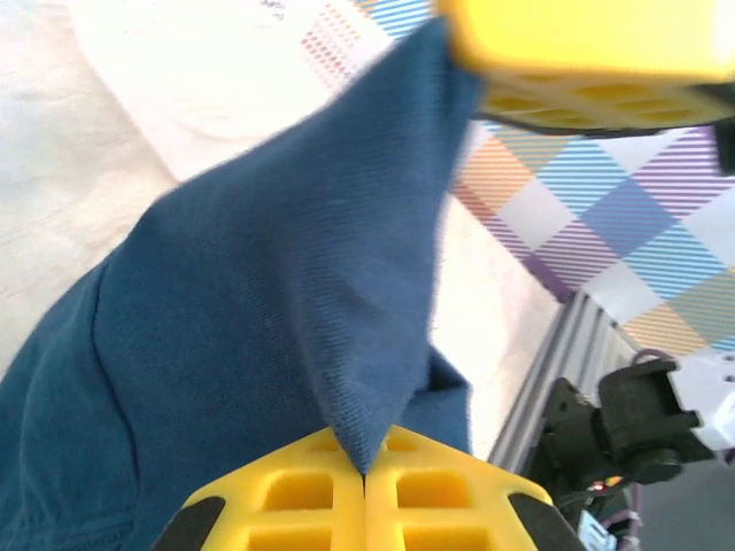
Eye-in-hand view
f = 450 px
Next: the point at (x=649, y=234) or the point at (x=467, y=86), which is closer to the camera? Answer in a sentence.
The point at (x=467, y=86) is in front.
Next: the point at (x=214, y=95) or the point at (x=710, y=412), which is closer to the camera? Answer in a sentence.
The point at (x=710, y=412) is in front.
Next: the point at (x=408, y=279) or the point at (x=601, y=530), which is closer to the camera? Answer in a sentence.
The point at (x=408, y=279) is in front.
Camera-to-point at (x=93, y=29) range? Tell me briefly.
47.5 centimeters or so.
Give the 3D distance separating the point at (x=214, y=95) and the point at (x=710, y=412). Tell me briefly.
About 55.8 centimeters.
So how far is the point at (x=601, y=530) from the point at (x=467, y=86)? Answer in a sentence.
They're about 52.6 centimeters apart.
